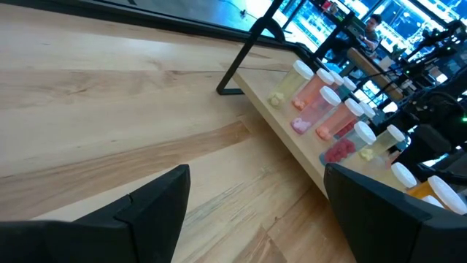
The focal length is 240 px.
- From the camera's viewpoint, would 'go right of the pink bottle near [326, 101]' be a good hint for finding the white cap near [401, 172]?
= yes
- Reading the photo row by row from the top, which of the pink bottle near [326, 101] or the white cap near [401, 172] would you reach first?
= the pink bottle
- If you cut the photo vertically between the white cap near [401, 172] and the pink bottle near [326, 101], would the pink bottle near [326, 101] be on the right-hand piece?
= no
